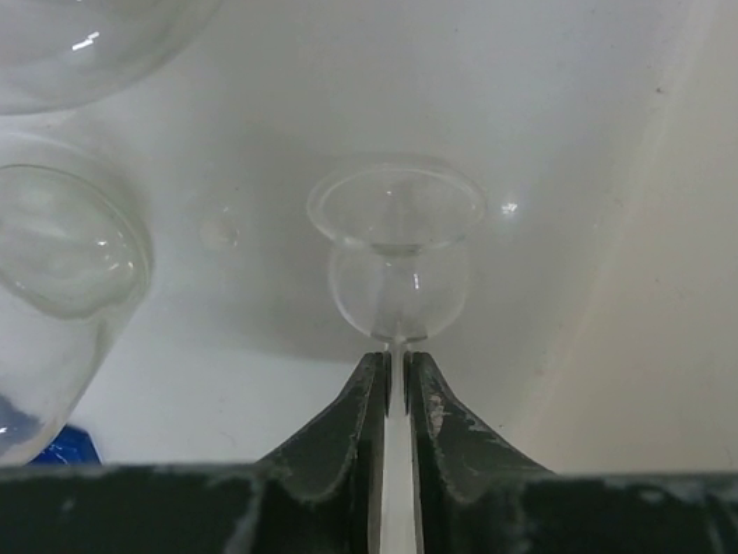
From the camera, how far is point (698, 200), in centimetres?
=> 12.9cm
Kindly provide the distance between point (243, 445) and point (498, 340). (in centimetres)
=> 8.8cm
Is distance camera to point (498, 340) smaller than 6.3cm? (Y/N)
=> N
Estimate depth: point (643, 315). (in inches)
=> 5.8in
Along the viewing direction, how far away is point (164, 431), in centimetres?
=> 17.3cm
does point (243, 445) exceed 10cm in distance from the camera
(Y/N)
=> Y
